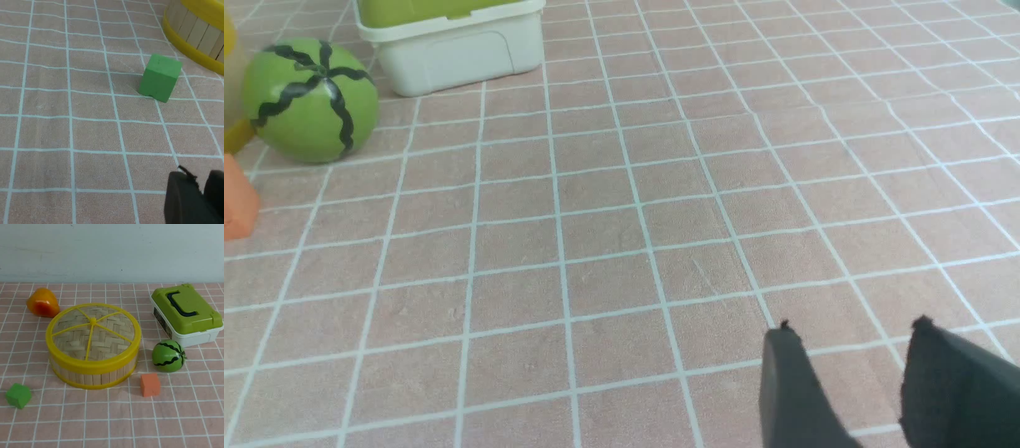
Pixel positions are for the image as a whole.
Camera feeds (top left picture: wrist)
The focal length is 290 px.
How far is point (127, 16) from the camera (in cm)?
45.6
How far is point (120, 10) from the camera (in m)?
0.466
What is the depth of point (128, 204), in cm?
23.1
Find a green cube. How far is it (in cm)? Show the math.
Location: (159, 78)
Edges: (152, 97), (167, 57)
Apparent size = √((167 − 152)² + (97 − 57)²) = 43 px
True size ≈ 4.8 cm
Depth = focal length × true size ÷ apparent size = 290 × 4.8 ÷ 43 = 32.4 cm
